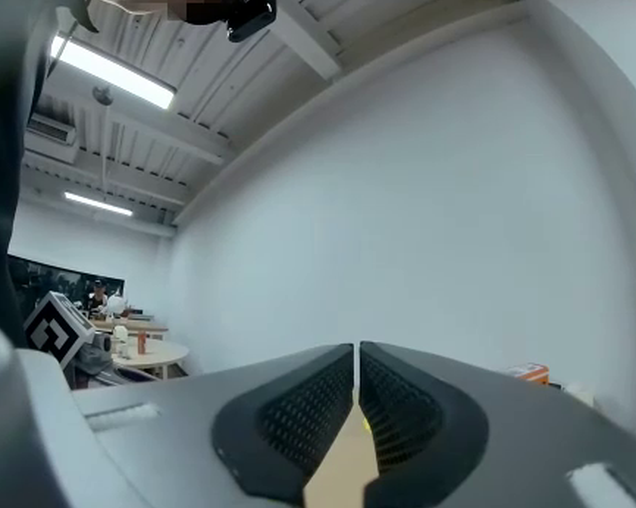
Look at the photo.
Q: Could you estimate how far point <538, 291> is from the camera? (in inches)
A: 20.3 inches
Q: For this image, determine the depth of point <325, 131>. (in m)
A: 1.446 metres
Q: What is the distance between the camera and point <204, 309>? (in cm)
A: 234.2 centimetres
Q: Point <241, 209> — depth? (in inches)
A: 82.5 inches
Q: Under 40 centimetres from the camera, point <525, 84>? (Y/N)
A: N
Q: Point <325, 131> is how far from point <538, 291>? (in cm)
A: 153.7 centimetres
